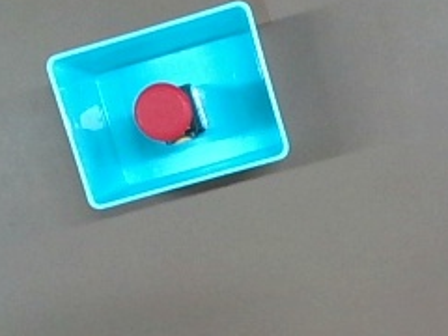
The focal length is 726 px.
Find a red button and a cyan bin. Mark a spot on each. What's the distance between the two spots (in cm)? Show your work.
Red button: at (163, 112), depth ~ 47.8 cm
Cyan bin: at (71, 135), depth ~ 49.1 cm
Gap in the image plane ~ 6.6 cm
Depth gap = 49.1 - 47.8 = 1.3 cm
Straight-line distance = sqrt(gap in the image plane**2 + depth gap**2) = sqrt(6.6**2 + 1.3**2) = 6.7 cm
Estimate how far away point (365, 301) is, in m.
0.57
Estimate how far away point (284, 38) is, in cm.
54.8
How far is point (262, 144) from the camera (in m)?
0.56
